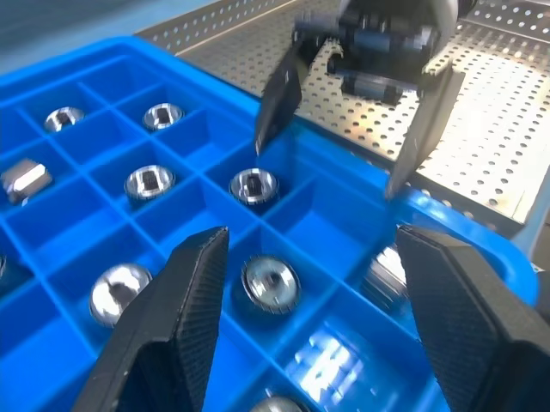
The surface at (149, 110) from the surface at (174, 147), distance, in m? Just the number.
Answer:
0.043
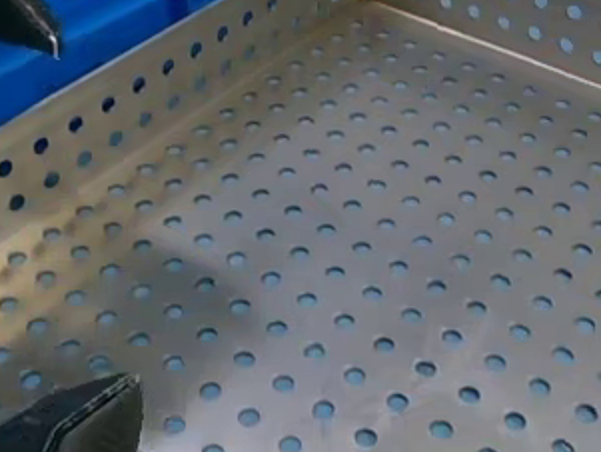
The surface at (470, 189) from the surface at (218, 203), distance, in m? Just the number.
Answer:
0.092
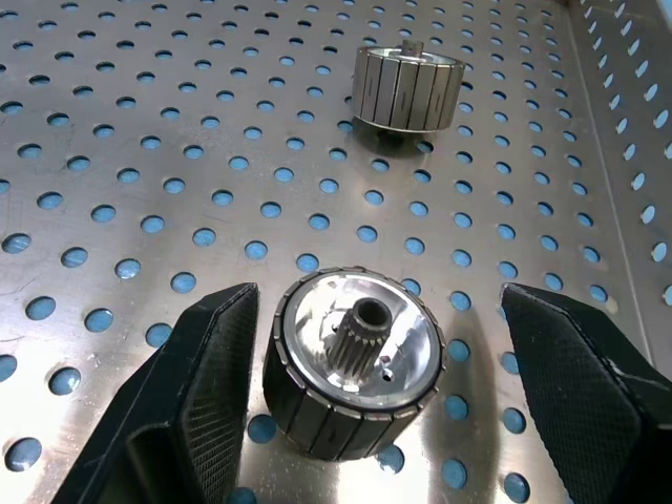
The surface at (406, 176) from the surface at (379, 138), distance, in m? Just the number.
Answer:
0.021
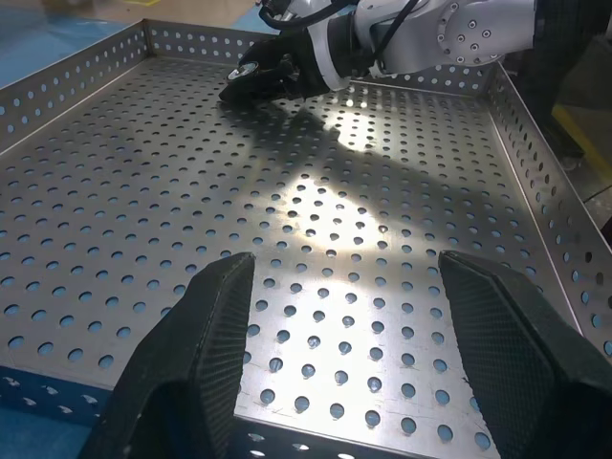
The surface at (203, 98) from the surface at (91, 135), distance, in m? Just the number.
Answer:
0.111
